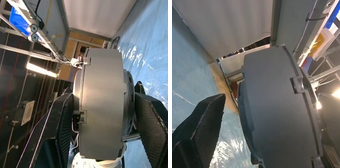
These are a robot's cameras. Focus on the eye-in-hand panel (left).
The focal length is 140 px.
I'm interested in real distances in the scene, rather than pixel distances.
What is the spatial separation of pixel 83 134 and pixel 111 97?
0.030m

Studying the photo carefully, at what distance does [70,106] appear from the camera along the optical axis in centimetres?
8.5

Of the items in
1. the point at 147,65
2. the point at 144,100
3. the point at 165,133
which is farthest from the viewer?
the point at 147,65

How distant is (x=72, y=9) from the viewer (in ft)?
2.880

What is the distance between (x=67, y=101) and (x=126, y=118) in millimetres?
40

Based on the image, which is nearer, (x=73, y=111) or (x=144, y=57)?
(x=73, y=111)

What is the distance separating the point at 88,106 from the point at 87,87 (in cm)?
1.2

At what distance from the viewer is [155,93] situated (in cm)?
29.8

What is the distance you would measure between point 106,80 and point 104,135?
0.115ft

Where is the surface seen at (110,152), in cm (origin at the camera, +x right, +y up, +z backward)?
(1.8, -4.6, -9.2)

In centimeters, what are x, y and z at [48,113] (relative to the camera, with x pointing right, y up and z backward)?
(-1.8, -1.5, -7.2)

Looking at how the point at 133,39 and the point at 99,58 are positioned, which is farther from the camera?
the point at 133,39

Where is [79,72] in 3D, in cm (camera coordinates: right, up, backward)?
(-0.4, 0.9, -10.7)

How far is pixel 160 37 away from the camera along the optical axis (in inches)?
13.62

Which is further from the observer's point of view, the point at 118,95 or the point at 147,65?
the point at 147,65

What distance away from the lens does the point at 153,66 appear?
34.3 cm

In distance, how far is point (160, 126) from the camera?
0.064 m

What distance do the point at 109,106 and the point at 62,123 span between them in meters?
0.031

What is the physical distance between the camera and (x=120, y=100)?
84 millimetres

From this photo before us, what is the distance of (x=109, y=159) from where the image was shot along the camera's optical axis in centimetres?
9.4

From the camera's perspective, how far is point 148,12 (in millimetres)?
492

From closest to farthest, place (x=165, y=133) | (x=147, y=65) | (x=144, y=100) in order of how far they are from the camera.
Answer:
(x=165, y=133), (x=144, y=100), (x=147, y=65)

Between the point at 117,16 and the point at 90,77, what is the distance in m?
0.889
